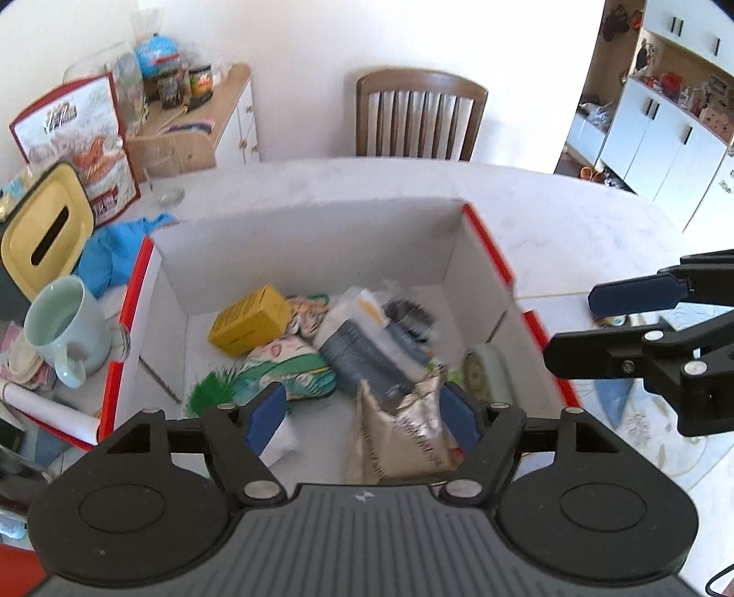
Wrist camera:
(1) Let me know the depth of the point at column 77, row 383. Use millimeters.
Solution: 217 mm
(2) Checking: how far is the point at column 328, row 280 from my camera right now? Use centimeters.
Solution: 32.8 cm
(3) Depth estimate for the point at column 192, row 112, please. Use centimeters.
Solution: 62.5 cm
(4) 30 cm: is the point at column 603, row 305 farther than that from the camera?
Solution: nope
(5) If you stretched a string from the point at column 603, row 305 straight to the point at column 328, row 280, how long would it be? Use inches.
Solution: 9.5 in
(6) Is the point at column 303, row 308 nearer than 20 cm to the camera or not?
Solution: nope
